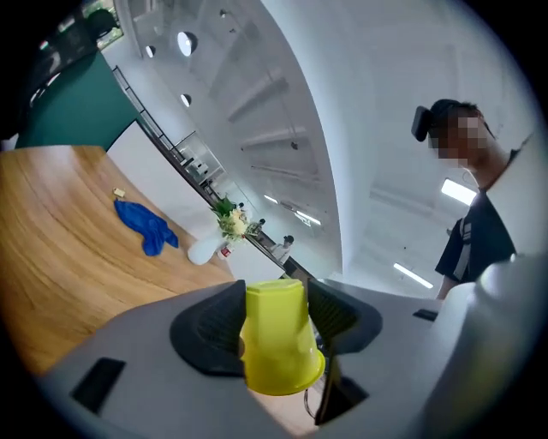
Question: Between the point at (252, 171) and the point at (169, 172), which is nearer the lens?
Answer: Looks like the point at (169, 172).

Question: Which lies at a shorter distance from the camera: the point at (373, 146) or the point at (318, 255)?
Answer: The point at (373, 146) sits closer.

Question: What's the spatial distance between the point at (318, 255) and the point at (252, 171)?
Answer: My estimate is 4.79 metres.

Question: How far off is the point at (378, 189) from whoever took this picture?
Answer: I'd say 2.27 metres.

